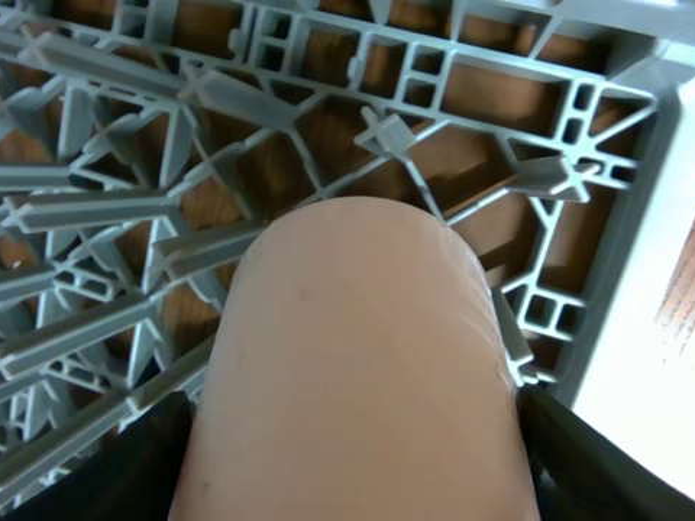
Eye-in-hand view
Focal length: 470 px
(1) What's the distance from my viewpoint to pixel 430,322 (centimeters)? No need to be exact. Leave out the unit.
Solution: 8
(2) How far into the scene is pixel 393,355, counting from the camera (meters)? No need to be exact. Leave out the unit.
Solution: 0.08
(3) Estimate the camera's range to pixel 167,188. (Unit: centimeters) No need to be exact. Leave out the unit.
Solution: 22
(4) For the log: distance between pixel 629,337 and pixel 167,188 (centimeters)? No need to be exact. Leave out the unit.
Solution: 21
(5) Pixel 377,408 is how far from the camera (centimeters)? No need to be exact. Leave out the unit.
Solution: 7
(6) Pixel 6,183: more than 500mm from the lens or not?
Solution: No
